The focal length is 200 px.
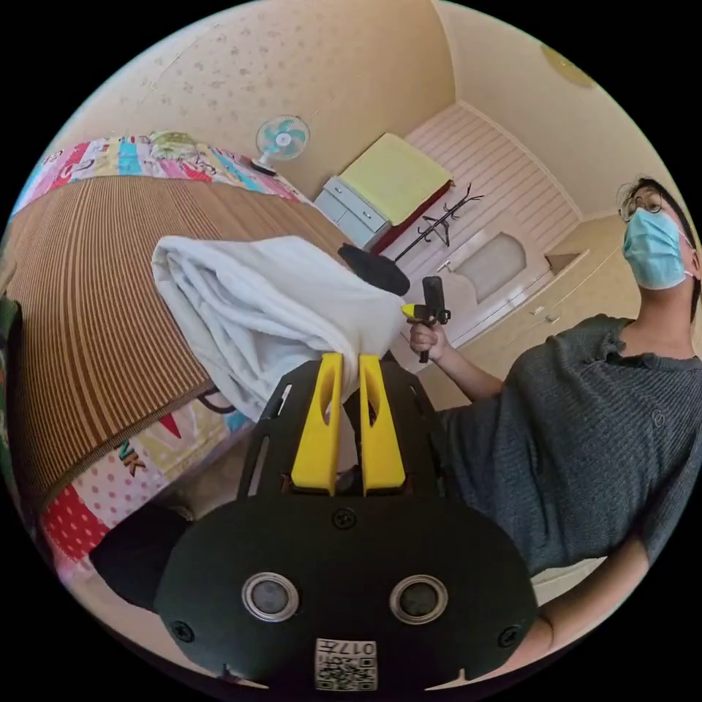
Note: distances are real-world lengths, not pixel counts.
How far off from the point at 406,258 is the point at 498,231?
1.67m

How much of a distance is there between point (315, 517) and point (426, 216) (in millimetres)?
3852

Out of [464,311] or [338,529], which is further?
[464,311]

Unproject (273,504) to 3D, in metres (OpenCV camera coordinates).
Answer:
(-0.023, 0.042, 0.048)

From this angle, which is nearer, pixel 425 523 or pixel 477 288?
pixel 425 523

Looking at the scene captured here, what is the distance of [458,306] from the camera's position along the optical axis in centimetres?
321.4

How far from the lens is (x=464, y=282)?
3047mm

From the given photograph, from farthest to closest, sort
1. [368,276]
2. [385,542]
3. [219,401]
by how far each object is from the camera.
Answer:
[368,276] → [219,401] → [385,542]

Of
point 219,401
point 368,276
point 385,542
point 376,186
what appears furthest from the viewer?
point 376,186

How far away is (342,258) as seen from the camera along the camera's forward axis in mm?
1207

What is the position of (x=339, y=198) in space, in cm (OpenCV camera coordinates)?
(-22.5, -247.2, 260.9)

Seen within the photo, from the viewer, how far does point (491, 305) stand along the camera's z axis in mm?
2980

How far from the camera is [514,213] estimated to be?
2.21 m

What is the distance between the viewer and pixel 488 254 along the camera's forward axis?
2.71 m

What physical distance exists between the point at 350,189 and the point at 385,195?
0.55 metres

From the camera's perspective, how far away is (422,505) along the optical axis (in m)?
0.05

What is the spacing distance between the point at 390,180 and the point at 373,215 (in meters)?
0.69

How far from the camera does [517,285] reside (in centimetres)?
267.9

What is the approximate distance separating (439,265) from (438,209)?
959mm

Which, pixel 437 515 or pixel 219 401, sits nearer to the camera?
pixel 437 515

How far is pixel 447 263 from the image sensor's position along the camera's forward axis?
3036mm

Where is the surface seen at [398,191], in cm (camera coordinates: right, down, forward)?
(66.9, -253.4, 247.9)

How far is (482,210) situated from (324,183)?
8.467 ft
